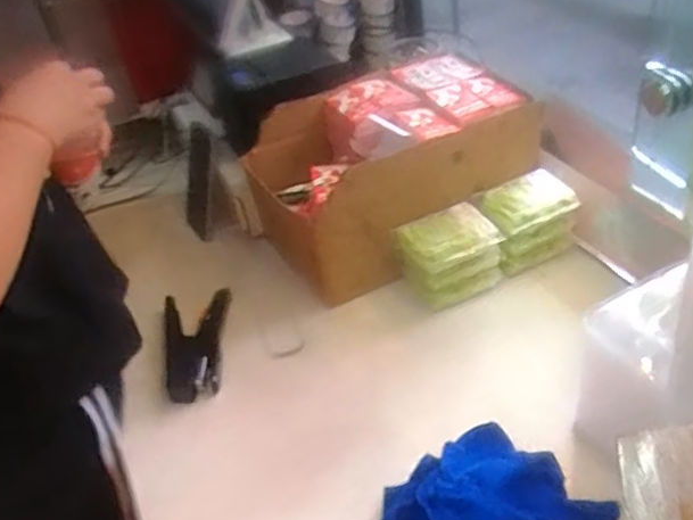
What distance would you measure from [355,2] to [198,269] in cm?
44.0

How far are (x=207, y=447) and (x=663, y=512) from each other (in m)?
0.59

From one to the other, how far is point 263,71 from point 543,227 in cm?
39.6

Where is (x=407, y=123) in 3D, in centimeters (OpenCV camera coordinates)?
(7.5, -16.7, 85.6)

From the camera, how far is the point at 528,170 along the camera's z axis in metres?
0.90

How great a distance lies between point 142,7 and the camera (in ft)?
4.01

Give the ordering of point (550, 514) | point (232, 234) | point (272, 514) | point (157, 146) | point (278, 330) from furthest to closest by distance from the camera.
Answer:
point (157, 146), point (232, 234), point (278, 330), point (272, 514), point (550, 514)

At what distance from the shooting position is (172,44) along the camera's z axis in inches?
53.63

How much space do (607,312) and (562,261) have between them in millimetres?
263

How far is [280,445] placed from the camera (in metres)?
0.74

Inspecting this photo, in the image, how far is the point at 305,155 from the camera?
97.8 centimetres

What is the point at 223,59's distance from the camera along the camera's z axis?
993 mm

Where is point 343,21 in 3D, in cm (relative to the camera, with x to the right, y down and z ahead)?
(-0.5, -34.6, 101.9)

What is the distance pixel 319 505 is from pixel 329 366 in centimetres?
18.3

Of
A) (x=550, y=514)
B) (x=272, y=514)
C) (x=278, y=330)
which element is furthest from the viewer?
(x=278, y=330)

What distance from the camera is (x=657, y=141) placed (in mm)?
705

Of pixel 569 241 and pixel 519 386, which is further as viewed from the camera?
pixel 569 241

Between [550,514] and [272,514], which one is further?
[272,514]

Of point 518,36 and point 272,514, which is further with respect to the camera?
point 518,36

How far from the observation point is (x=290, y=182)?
1.00 meters

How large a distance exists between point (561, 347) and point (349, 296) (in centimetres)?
28.4

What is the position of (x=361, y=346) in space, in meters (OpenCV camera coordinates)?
(0.018, 0.102, 0.832)

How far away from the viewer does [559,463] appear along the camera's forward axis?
2.180 ft
